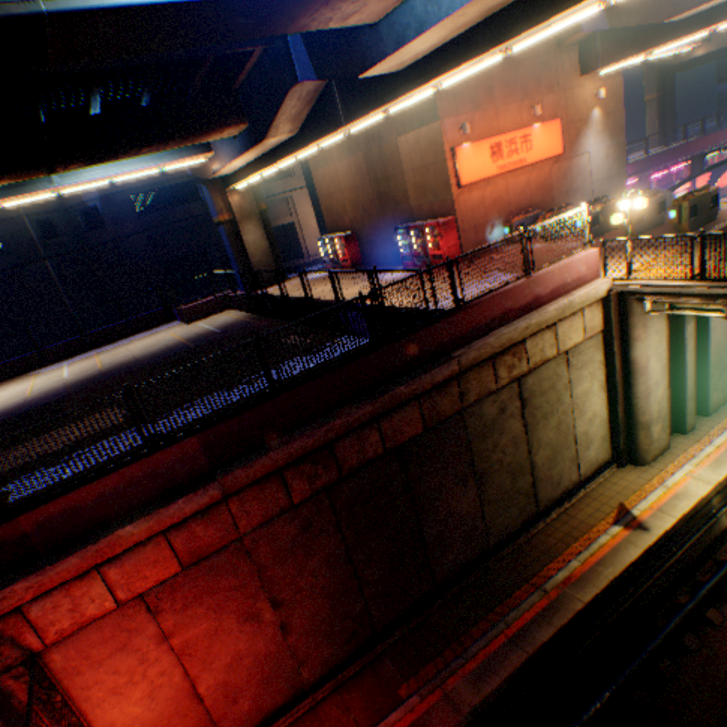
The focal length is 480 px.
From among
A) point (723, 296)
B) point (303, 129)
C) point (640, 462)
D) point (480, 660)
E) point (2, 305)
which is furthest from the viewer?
point (2, 305)

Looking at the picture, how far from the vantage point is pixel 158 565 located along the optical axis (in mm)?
8594

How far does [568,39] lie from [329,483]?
2286cm

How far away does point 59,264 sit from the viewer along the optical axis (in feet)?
116

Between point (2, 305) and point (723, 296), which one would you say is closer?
point (723, 296)

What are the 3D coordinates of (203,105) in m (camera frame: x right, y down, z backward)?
(-6.11, -9.73, -18.61)

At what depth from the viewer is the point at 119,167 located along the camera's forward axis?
2211 centimetres

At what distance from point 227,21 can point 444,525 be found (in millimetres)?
12028

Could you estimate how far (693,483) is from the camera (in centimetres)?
1441

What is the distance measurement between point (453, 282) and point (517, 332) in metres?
2.25

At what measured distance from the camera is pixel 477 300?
12221 mm

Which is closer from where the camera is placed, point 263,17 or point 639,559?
point 263,17

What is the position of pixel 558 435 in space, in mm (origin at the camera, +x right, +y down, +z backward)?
(5771, 2174, -14291)

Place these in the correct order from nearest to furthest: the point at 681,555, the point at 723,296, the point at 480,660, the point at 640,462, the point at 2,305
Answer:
the point at 480,660
the point at 723,296
the point at 681,555
the point at 640,462
the point at 2,305

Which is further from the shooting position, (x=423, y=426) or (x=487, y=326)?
(x=487, y=326)

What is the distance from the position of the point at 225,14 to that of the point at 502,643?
1429 centimetres

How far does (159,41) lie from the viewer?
922 centimetres

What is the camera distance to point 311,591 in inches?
414

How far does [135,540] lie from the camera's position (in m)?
8.15

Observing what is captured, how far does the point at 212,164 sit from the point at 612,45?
19280 millimetres

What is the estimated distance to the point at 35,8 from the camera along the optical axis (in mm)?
7035

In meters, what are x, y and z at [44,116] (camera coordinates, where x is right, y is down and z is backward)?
(-10.61, -8.16, -16.13)

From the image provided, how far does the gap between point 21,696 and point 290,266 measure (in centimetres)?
3708
